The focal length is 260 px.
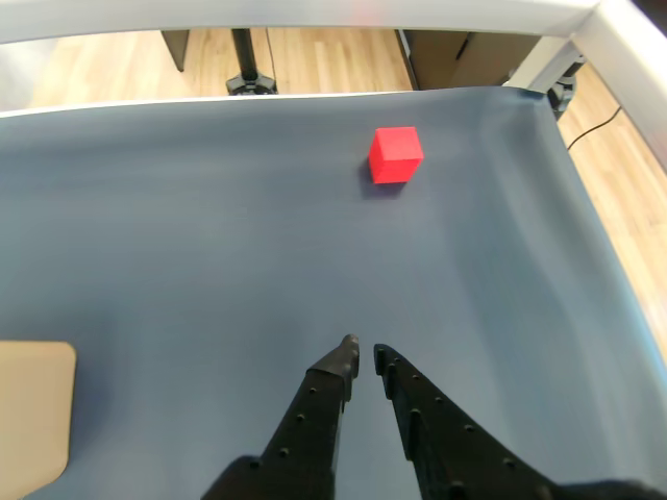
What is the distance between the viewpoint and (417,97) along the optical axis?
305 millimetres

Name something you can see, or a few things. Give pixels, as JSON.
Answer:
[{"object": "cube", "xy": [396, 155]}]

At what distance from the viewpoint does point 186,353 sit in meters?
0.222

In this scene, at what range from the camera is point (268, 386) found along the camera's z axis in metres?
0.220

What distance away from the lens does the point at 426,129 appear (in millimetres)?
295

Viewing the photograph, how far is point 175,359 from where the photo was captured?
0.220m

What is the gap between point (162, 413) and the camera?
0.692ft
